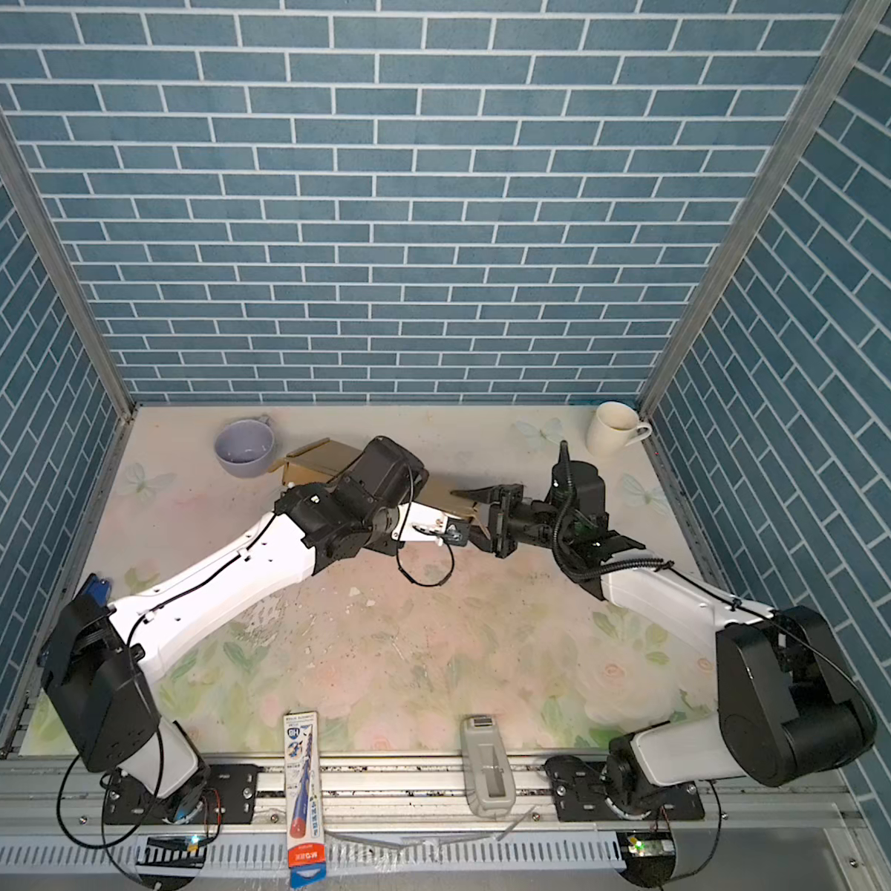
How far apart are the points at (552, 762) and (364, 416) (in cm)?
74.0
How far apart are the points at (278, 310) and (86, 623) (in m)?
0.78
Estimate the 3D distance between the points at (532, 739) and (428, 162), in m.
0.90
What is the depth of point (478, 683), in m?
0.85
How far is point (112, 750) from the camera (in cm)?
45.0
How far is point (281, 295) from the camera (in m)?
1.06
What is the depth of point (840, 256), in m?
0.77
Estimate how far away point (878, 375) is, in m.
0.71
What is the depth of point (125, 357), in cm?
118.2
